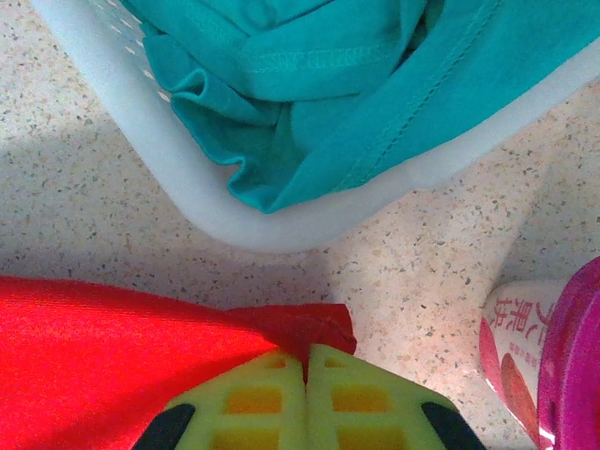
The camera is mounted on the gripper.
Which of pixel (412,202) and pixel (293,133) is at the greater distance from the camera?
pixel (412,202)
Give me the direct distance from pixel (216,294) to pixel (472,247). (in centimetres) Leave out the unit.
14.9
Identify whichever of pixel (472,247) and pixel (577,348) lies farther from the camera.
pixel (472,247)
